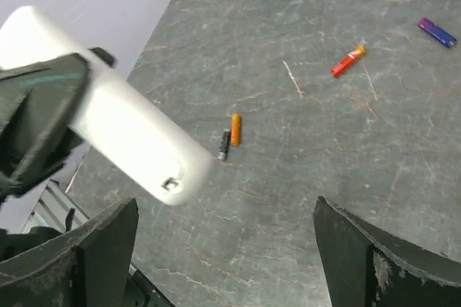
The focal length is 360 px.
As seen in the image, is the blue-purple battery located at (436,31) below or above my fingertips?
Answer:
Above.
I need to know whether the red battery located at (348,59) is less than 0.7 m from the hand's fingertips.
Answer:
Yep.
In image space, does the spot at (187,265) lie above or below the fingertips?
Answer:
Below.
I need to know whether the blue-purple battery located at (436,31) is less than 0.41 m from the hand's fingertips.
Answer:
Yep.
